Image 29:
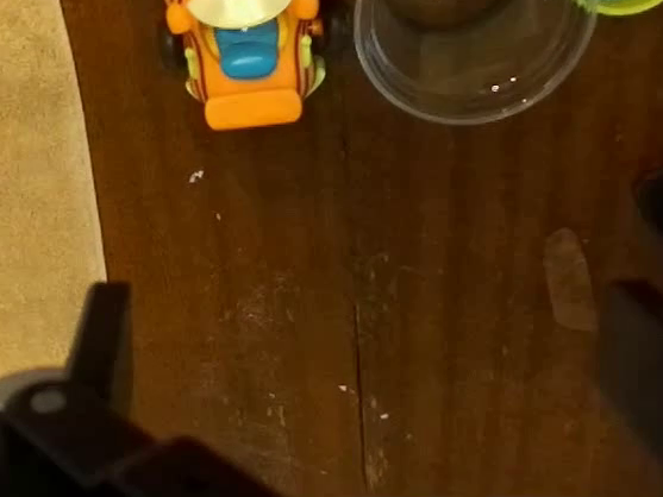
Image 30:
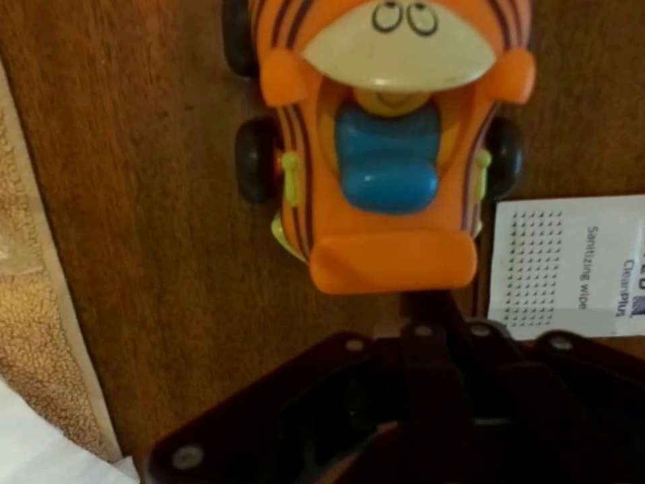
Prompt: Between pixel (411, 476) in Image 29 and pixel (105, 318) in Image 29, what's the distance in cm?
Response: Straight line: 55.5 cm.

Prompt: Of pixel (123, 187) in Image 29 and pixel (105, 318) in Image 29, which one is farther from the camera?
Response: Pixel (123, 187) in Image 29 is the more distant one.

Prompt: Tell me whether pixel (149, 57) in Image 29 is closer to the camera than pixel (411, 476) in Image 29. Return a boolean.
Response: true

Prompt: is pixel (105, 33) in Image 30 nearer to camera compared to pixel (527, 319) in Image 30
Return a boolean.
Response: true

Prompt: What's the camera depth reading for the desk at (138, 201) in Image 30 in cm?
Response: About 19.1 cm.

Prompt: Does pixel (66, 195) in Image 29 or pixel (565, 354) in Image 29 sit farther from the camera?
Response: Pixel (565, 354) in Image 29 is the farther one.

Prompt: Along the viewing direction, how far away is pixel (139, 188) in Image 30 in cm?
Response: 19.0 cm from the camera.

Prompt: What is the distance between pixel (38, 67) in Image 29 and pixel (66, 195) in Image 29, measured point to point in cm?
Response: About 8.8 cm, straight-line.

